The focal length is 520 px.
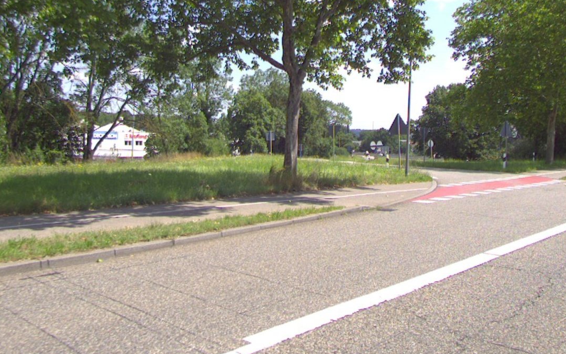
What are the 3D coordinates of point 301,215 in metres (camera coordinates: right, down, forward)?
(0.36, 0.72, 10.33)

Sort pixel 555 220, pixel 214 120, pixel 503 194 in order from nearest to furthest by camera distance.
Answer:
1. pixel 555 220
2. pixel 503 194
3. pixel 214 120

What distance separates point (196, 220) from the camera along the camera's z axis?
8813 mm

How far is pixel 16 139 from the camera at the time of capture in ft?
129

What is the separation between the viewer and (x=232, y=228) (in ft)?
28.2

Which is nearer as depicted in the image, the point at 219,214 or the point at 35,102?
the point at 219,214

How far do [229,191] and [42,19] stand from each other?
21.1ft

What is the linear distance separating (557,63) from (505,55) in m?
3.88

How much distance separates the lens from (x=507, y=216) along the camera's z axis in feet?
37.9

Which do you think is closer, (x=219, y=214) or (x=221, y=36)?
(x=219, y=214)

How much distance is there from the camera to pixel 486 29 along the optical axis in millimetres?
38120

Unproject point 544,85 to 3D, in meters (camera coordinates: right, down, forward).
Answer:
(19.67, -6.69, 40.65)

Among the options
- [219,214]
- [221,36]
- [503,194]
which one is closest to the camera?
[219,214]

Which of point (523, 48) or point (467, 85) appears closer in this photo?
point (523, 48)

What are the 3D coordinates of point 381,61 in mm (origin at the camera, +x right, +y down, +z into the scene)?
(3737, -4238, 19963)

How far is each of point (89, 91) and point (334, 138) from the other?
1928 cm

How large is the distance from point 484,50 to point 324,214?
3332 cm

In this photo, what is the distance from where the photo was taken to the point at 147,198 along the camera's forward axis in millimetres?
11937

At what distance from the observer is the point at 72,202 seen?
10.7m

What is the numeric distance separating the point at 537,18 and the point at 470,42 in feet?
15.6

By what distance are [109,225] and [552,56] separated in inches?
1355

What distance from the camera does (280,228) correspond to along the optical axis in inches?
365

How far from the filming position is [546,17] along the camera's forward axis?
3661 cm
